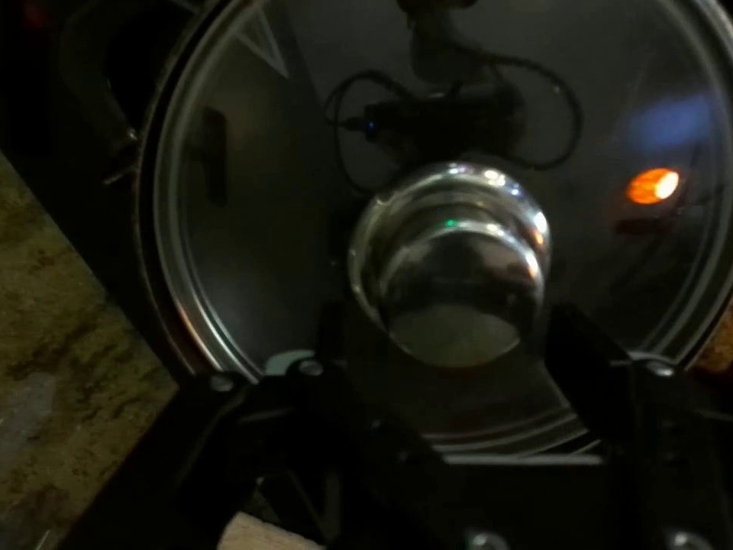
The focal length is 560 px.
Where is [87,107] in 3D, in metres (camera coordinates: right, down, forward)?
(-0.117, -0.070, 0.231)

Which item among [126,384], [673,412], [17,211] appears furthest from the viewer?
[126,384]

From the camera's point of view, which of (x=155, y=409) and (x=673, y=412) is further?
(x=155, y=409)

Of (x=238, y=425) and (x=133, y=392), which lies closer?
(x=238, y=425)

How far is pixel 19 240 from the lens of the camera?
29.0 cm

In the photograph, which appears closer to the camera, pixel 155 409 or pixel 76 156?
pixel 76 156

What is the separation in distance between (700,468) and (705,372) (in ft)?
0.470

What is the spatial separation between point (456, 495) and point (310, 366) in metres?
0.053

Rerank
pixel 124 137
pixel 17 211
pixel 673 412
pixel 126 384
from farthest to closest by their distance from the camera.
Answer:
pixel 126 384
pixel 17 211
pixel 124 137
pixel 673 412

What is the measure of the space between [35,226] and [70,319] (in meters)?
0.056

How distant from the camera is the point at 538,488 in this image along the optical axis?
90mm

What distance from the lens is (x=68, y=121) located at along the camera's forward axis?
259 millimetres

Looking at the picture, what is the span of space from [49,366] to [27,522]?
136 millimetres

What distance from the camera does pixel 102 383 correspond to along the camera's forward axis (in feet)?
1.075

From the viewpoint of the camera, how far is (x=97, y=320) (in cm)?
31.0

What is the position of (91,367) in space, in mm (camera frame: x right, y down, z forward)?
(-162, 55, 323)

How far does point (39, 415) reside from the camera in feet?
1.106

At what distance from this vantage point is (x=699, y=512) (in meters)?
0.076

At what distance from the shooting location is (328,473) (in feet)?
0.336

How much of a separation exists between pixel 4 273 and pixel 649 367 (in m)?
0.312

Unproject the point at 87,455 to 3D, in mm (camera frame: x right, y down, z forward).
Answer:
(-178, 115, 350)

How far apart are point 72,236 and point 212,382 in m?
0.214

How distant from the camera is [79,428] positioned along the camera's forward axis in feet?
1.121
